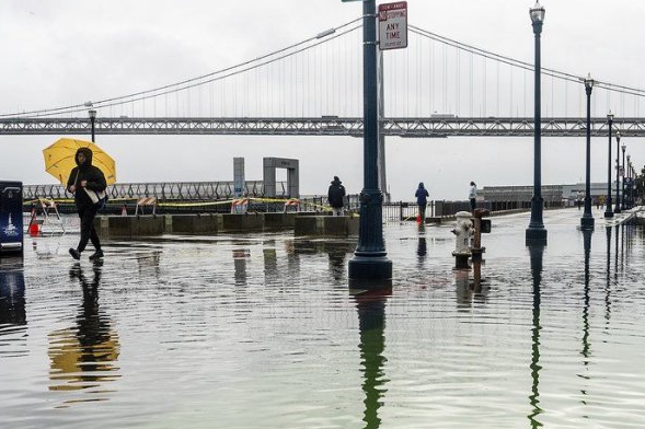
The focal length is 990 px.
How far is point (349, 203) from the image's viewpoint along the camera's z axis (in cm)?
7102

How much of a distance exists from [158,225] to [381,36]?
24.5 metres

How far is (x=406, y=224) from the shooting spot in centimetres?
4974

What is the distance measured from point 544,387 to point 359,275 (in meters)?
8.17

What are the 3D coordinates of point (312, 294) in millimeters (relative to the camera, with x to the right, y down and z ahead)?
(-126, 1040, 12786)

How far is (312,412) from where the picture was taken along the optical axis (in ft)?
18.2

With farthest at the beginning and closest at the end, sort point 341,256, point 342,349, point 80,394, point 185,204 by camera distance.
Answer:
point 185,204 → point 341,256 → point 342,349 → point 80,394

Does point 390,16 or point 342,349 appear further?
point 390,16

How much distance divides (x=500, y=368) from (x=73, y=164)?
67.1 feet

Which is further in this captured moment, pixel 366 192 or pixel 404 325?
pixel 366 192

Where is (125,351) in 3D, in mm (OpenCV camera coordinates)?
(-1583, 1106, 7974)

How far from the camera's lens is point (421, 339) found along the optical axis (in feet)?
27.7

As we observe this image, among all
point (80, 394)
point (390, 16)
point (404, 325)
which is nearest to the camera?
point (80, 394)

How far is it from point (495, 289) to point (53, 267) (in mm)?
8985

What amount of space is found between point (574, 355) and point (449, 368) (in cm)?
111

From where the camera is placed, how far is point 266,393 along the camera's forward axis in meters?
6.12

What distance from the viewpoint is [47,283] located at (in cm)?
1482

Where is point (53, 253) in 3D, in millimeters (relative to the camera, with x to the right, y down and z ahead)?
(-6350, 929, 23619)

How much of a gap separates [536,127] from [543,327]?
76.9 ft

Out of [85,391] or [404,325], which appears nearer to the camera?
[85,391]

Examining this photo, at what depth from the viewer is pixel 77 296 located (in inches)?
507

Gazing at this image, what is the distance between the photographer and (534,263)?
18.6 meters

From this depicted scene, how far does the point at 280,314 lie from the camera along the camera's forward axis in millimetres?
10560
